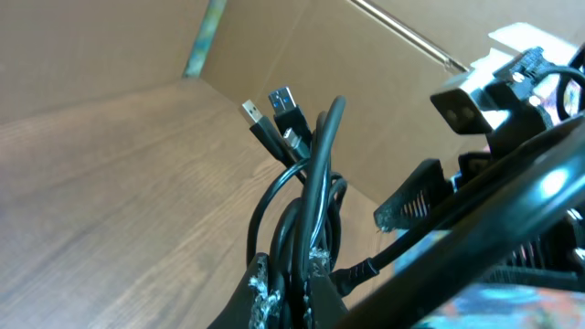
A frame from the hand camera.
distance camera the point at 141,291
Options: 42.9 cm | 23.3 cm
42.9 cm
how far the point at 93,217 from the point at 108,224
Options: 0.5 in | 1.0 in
1.0 in
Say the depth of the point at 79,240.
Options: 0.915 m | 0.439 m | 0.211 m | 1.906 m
0.439 m
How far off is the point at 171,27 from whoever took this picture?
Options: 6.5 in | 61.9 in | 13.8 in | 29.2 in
29.2 in
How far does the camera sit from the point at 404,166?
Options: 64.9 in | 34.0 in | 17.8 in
34.0 in
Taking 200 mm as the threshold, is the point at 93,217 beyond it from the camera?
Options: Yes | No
Yes
